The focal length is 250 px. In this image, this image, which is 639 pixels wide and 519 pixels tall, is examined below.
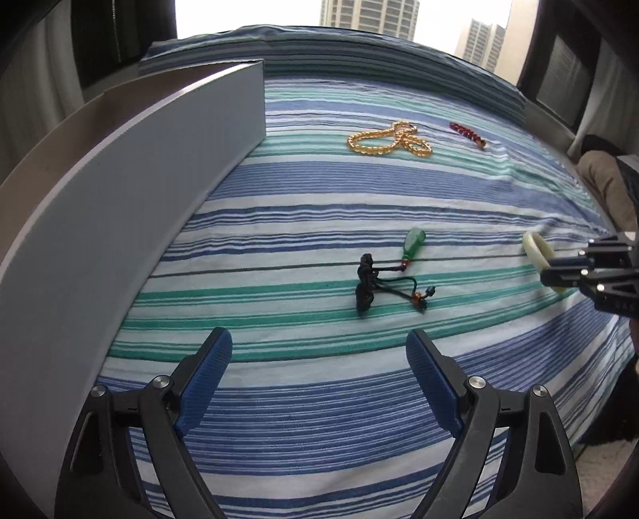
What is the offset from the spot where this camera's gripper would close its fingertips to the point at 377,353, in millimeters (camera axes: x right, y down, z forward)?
(35, 17, 3)

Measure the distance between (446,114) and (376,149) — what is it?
0.303 metres

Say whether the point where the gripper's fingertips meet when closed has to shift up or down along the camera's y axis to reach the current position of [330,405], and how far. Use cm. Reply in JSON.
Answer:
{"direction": "down", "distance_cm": 4.0}

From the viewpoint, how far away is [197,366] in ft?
0.255

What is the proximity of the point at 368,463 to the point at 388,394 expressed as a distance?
42 mm

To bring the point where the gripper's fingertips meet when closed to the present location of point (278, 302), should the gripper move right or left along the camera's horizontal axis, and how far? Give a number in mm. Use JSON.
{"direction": "left", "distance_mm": 24}

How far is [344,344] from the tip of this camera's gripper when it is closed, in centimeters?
2.0

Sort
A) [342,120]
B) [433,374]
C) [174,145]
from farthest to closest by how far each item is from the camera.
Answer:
[342,120] → [174,145] → [433,374]

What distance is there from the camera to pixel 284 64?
0.430 m

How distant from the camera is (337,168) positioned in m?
0.230

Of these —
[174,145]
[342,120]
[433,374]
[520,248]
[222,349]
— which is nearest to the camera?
[433,374]

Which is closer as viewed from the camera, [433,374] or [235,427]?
[433,374]

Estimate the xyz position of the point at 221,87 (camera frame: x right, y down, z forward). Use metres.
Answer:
(-0.077, -0.141, 0.148)

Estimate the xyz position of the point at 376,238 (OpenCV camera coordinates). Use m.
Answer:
(0.044, -0.019, 0.181)

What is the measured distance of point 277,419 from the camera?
0.357 ft

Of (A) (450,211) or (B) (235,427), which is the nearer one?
(B) (235,427)

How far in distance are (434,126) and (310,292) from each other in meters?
0.368

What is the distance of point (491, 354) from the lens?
0.435 feet

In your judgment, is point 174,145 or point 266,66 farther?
point 266,66

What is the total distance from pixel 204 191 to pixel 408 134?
0.280 metres

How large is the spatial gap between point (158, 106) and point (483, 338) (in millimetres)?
265

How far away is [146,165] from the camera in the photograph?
115 millimetres

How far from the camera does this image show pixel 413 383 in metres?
0.123

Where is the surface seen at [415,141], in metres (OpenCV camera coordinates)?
(0.132, -0.166, 0.284)

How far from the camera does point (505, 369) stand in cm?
12.5

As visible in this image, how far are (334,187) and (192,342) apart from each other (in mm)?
168

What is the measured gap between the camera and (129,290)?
13.1 centimetres
